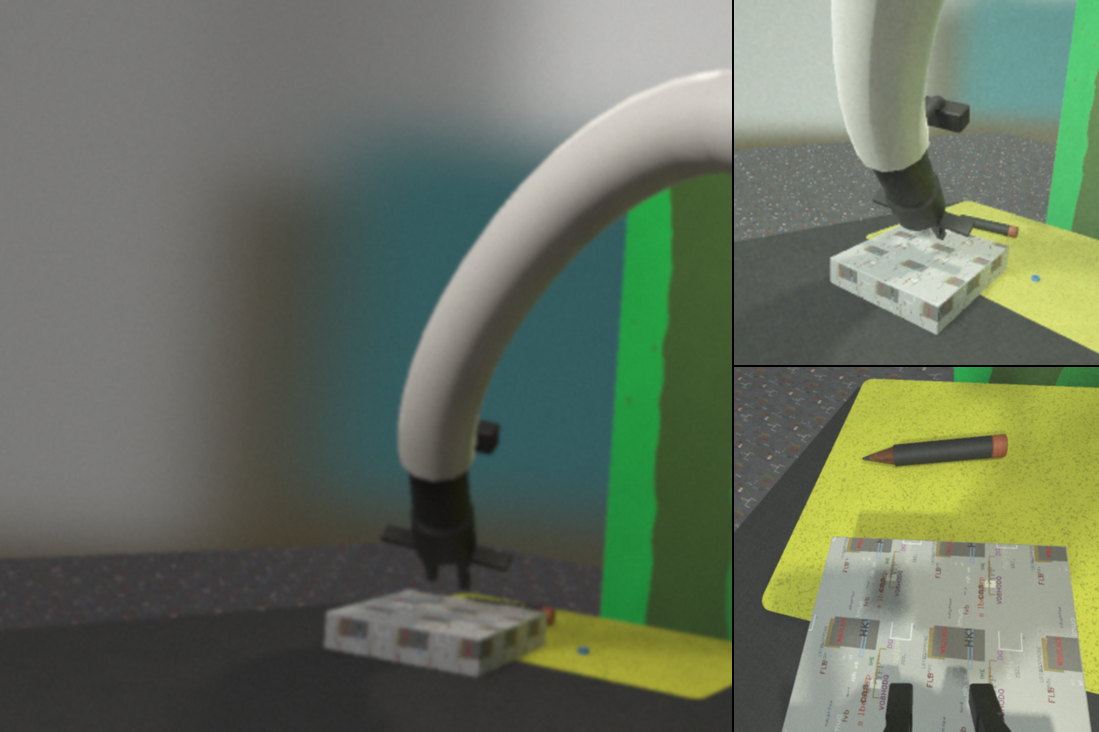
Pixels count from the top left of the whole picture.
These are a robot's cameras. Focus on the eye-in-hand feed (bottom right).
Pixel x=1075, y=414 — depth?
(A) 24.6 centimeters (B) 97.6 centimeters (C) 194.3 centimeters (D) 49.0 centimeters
A

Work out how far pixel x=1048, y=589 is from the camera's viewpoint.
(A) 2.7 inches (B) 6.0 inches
B

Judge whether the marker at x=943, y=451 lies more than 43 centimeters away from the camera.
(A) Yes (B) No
B

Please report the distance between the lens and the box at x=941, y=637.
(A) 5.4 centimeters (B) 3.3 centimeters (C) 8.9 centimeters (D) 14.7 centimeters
D

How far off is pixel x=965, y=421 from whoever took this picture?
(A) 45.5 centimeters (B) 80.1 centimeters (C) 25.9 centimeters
C

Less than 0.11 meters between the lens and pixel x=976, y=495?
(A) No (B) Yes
A

